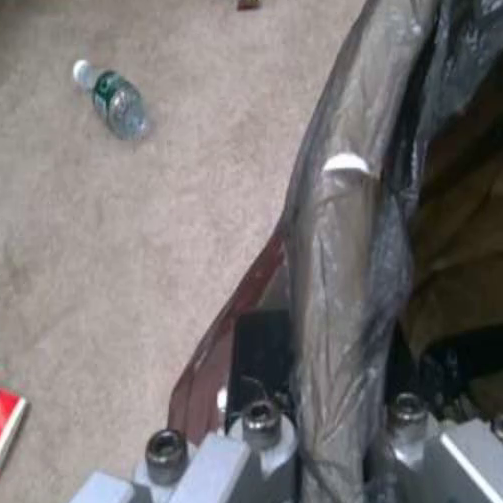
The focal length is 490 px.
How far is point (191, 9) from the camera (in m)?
0.918
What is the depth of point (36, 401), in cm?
55.8
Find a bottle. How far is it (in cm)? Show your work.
Location: (116, 99)
Opposite edges: (90, 64), (142, 135)
Apparent size = √((142 − 90)² + (135 − 64)²) = 88 px
Physical size ≈ 14.3 cm
Depth = focal length × physical size / apparent size = 490 × 14.3 / 88 = 79.6 cm
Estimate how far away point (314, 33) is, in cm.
85.9
